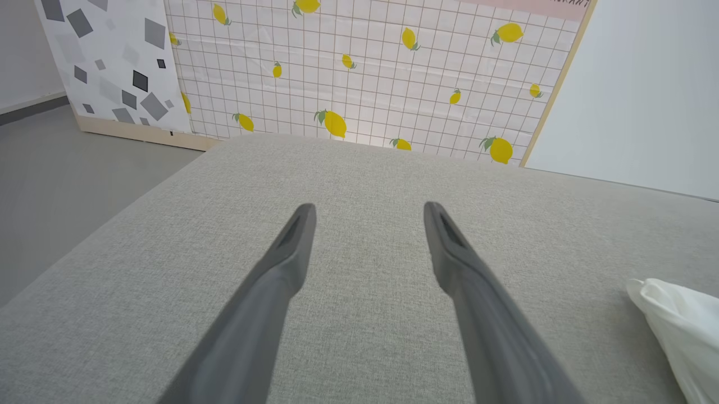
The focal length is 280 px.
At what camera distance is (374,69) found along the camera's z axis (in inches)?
33.47

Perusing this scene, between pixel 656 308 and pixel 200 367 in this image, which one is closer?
pixel 200 367

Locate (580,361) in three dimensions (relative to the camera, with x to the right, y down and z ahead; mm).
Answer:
(158, 122, 187)

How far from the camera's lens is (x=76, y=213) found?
31.22 inches

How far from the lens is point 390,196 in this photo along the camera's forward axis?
12.80 inches

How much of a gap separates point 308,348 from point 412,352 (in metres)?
0.071

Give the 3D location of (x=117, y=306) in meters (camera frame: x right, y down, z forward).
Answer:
(-0.183, 0.087, 0.198)

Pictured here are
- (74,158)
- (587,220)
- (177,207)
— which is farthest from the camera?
(74,158)

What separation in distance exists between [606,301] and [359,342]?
218 mm

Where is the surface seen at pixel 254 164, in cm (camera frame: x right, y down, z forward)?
(-14.5, -3.8, 37.7)

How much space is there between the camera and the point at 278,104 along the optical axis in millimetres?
952

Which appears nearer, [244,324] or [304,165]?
[244,324]

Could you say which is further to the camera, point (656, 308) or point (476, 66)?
point (476, 66)

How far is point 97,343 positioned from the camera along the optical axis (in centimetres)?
17.6

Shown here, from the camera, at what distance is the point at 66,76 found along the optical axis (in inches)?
39.28

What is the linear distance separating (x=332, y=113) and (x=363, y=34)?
10.31 inches

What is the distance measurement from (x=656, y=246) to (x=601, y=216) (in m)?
0.061

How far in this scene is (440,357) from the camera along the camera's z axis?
184 millimetres

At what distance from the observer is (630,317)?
8.51 inches

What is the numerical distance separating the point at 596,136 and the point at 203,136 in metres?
1.504

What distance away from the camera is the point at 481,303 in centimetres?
6.5

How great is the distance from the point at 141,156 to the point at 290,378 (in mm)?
1243

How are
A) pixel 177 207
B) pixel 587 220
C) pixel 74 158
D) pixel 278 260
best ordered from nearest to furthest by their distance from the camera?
1. pixel 278 260
2. pixel 177 207
3. pixel 587 220
4. pixel 74 158
